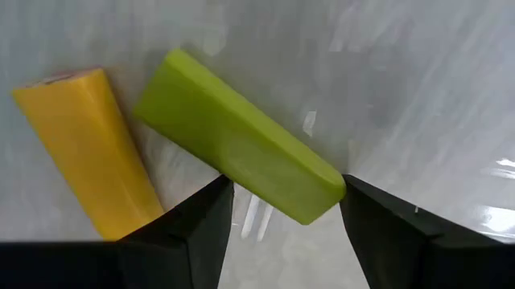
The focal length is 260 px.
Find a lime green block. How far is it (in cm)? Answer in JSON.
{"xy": [190, 105], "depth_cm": 8.5}
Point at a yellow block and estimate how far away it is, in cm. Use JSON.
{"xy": [67, 104], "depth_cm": 8.3}
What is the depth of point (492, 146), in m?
0.11
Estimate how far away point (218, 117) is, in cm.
8.6
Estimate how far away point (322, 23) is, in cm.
8.8
